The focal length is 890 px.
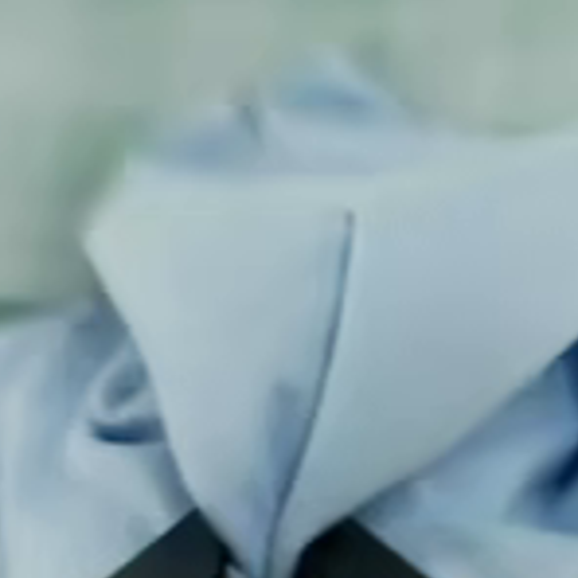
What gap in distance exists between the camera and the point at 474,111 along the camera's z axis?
29.6cm

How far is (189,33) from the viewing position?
0.318 meters

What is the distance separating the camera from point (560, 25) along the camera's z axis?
29.2 centimetres

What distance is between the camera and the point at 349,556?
0.503ft

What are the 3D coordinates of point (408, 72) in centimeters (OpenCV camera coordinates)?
(3.9, -7.1, 30.1)

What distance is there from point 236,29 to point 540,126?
0.108 metres

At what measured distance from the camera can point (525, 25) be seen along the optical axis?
295mm

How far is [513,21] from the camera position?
0.295 meters

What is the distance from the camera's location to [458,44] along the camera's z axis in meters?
0.299

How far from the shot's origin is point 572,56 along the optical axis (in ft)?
0.954

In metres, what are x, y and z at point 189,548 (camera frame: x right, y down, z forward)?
(-0.017, 0.046, 0.154)

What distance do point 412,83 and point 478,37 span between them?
2.5 centimetres

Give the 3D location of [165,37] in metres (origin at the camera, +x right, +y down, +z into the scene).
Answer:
(-0.043, -0.089, 0.320)

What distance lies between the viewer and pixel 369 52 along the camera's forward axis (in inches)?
11.98

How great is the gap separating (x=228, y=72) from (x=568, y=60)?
4.37 inches
